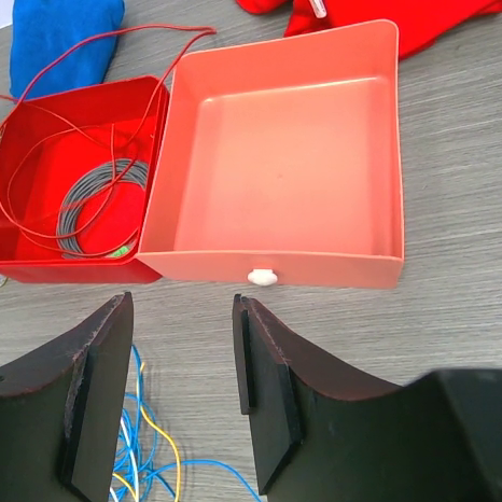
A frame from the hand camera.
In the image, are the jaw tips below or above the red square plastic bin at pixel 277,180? In the image, the jaw tips are below the red square plastic bin at pixel 277,180.
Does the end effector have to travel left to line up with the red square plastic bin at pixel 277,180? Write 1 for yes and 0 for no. 0
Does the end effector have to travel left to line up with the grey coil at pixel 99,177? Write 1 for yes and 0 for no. 1
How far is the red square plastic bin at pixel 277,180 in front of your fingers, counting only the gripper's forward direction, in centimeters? In the pointing direction, the distance still to close between the jaws and the red square plastic bin at pixel 277,180 is 20.6 centimeters.
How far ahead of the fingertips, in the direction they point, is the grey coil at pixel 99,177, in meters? To be level with the grey coil at pixel 99,177, the gripper must still advance 0.261 meters.
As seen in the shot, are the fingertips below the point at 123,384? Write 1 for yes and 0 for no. 0.
